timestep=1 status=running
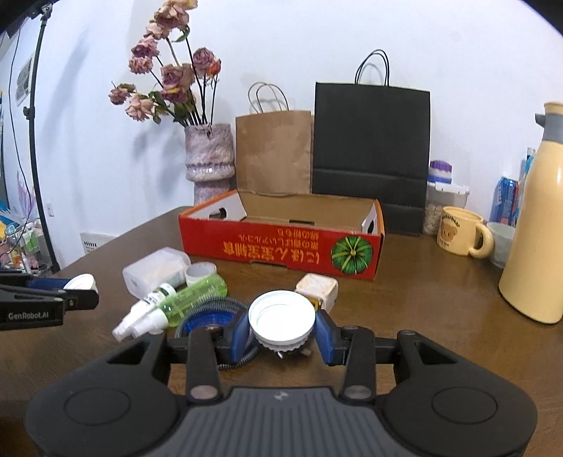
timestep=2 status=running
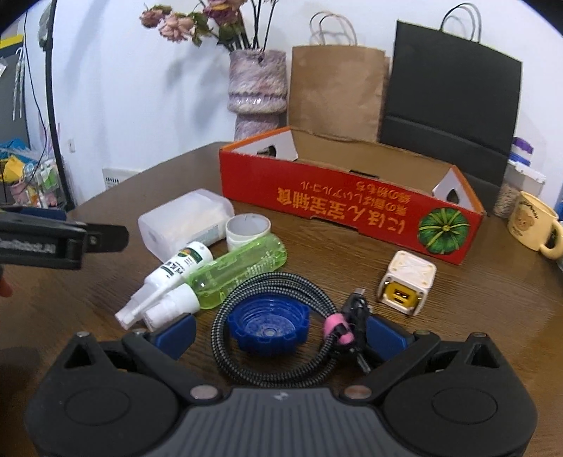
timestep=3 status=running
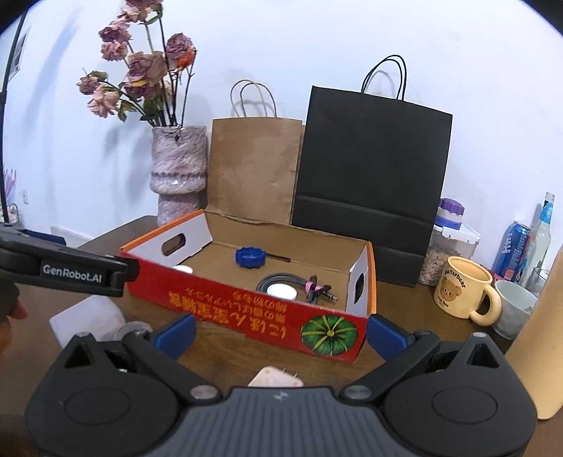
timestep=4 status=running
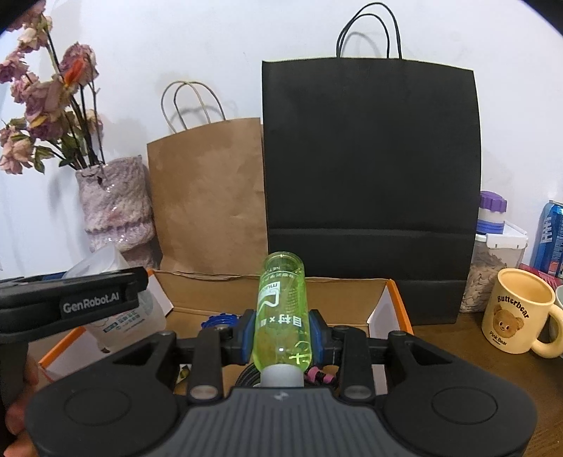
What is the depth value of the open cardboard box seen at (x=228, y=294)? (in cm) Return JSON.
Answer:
{"result_cm": 33.9}
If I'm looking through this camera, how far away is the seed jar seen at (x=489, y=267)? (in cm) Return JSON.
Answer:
{"result_cm": 27.2}
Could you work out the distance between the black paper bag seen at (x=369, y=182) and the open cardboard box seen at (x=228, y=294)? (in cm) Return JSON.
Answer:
{"result_cm": 22.3}
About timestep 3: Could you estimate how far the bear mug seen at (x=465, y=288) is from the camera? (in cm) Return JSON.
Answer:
{"result_cm": 34.7}
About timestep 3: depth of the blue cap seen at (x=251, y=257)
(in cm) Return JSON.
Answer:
{"result_cm": 44.6}
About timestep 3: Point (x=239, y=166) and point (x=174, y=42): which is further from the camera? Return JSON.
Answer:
{"result": "point (x=239, y=166)"}
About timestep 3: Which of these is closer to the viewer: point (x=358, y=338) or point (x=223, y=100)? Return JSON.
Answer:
{"result": "point (x=358, y=338)"}
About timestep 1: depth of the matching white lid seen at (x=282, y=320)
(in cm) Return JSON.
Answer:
{"result_cm": 14.3}
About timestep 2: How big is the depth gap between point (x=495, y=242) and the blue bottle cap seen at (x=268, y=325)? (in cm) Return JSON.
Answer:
{"result_cm": 15.1}
